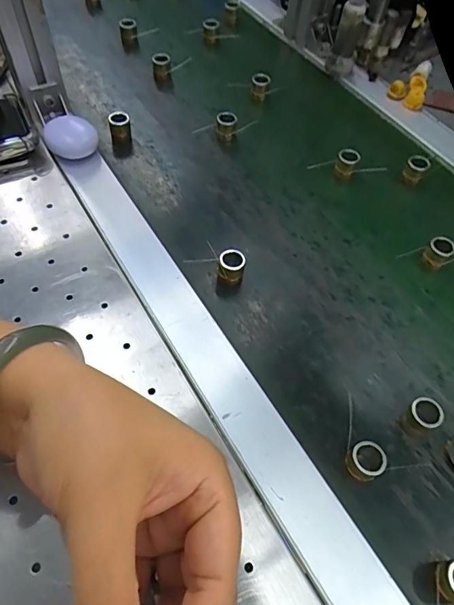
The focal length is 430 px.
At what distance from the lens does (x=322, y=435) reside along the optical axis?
0.919 feet

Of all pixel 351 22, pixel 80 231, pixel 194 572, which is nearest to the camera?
pixel 194 572

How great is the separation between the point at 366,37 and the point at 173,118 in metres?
0.237

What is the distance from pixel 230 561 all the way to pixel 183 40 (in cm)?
49.3

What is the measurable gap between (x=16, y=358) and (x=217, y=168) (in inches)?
11.18

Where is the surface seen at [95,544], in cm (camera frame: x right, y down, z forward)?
(-4.3, 7.9, 13.7)

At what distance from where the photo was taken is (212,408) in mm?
278

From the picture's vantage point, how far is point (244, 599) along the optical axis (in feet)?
0.728

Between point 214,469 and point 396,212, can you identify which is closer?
point 214,469

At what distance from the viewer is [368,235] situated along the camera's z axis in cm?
38.6

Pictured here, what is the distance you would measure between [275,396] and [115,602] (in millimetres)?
177

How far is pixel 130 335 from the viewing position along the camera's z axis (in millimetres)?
304

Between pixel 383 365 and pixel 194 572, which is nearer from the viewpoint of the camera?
pixel 194 572

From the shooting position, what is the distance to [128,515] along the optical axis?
0.479ft

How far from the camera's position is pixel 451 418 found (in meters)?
0.290

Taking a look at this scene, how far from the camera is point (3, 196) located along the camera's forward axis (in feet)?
1.184

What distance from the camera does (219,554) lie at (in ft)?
0.522

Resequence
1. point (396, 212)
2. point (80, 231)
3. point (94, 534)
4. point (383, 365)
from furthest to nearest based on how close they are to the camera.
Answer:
point (396, 212), point (80, 231), point (383, 365), point (94, 534)

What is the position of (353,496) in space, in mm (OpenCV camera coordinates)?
(77, 118, 262)

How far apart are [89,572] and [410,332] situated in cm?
27.6

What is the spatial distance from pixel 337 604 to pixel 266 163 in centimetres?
35.5

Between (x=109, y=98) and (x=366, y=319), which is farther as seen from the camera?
(x=109, y=98)

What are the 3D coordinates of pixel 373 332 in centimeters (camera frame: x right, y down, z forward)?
(11.0, 2.3, 32.9)
